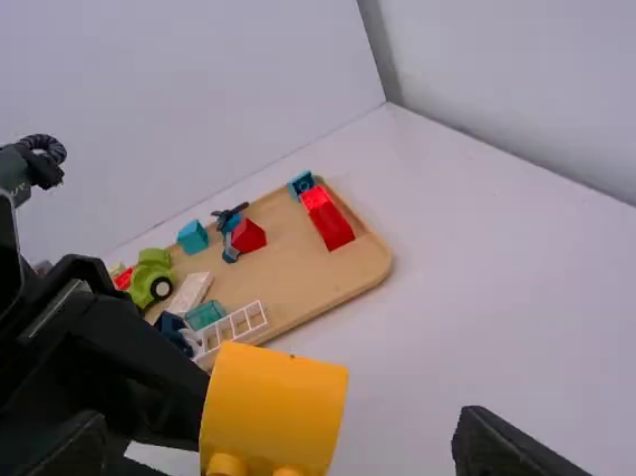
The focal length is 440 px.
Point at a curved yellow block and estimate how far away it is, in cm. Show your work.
Pixel: (276, 407)
Opposite edges: (202, 420), (334, 450)
Size in the image = √((334 − 202)² + (450 − 420)²) = 135 px
Real size ≈ 3.1 cm
Distance = focal length × real size / size in the image = 440 × 3.1 / 135 = 10.1 cm
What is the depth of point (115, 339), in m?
0.137
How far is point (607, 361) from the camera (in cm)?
26.7
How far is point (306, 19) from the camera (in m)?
0.631
